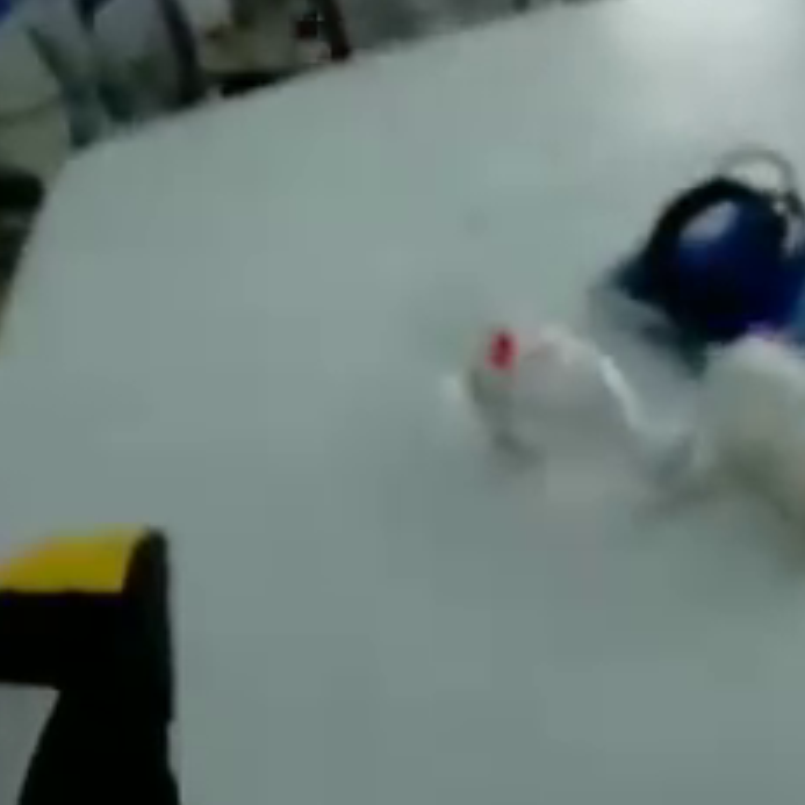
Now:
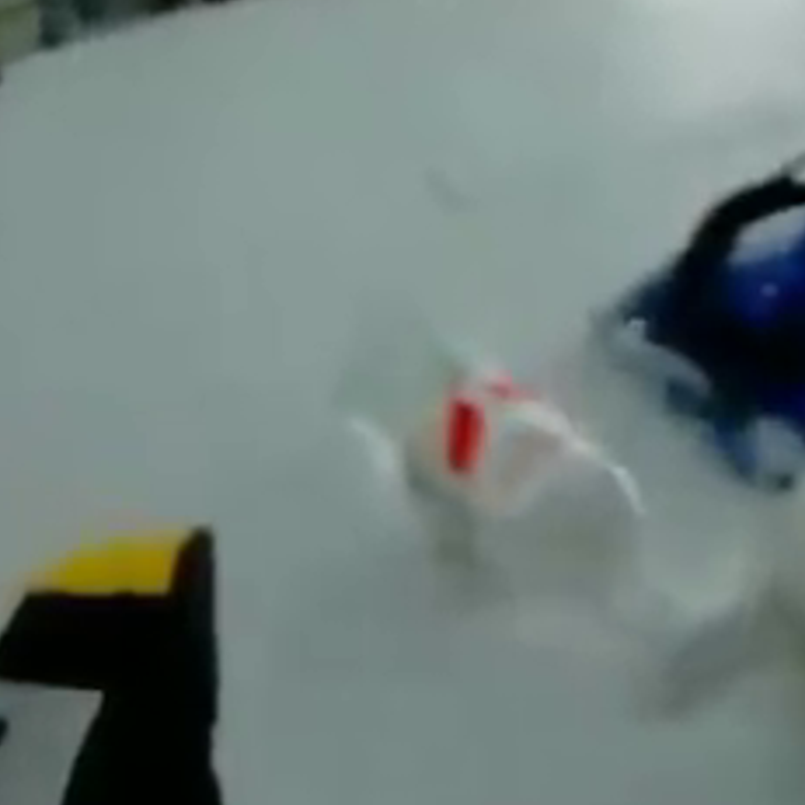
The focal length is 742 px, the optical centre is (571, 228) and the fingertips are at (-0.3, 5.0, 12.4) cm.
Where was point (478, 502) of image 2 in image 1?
[517, 397]
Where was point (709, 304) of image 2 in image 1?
[669, 268]
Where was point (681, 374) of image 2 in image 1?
[653, 319]
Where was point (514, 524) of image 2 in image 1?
[541, 411]
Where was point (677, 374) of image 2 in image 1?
[651, 320]
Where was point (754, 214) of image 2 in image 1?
[699, 207]
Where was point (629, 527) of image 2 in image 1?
[618, 404]
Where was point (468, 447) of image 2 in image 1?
[508, 359]
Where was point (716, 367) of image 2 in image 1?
[677, 311]
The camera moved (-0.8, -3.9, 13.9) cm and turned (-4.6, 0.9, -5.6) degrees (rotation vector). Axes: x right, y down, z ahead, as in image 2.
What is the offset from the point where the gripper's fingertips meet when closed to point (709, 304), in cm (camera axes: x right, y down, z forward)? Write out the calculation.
Same point in image 1: (669, 268)
Lens distortion: small
Without the rotation = (669, 268) rotated by (4.6, -0.9, 5.6) degrees = (656, 217)
Disparity in y = 217 - 304 = -87 px
Pixels from centre = 217 - 228 = -11 px
Depth = (focal length * move down - pixels from centre * move ahead) / disparity = (742 * (-3.9) - (-11) * 13.9) / (-87) = (-2893.8 - (-152.9)) / (-87) = -2740.9 / (-87) = 31.5 cm
Right of the camera = (x - centre x) * depth / focal length = (709 - 571) * 31.5 / 742 = 5.9 cm
Down from the camera = (y - centre y) * depth / focal length = (304 - 228) * 31.5 / 742 = 3.2 cm
From the fingertips = (right, down, depth) - fingertips = (5.9, 3.2, 31.5) - (-0.3, 5.0, 12.4) = (6.2, -1.8, 19.1) cm
Would the fingertips close on that exact spot? no
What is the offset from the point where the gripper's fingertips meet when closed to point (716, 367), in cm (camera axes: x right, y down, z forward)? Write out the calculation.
Same point in image 1: (677, 311)
Lens distortion: small
Without the rotation = (677, 311) rotated by (4.6, -0.9, 5.6) degrees = (659, 260)
Disparity in y = 260 - 367 = -107 px
Pixels from centre = 260 - 228 = 32 px
Depth = (focal length * move down - pixels from centre * move ahead) / disparity = (742 * (-3.9) - 32 * 13.9) / (-107) = (-2893.8 - 444.8) / (-107) = -3338.6 / (-107) = 31.2 cm
Right of the camera ≈ 6.3 cm
Down from the camera ≈ 6.0 cm
From the fingertips = (right, down, depth) - fingertips = (6.3, 6.0, 31.2) - (-0.3, 5.0, 12.4) = (6.6, 1.0, 18.8) cm
Would the fingertips close on that exact spot? no
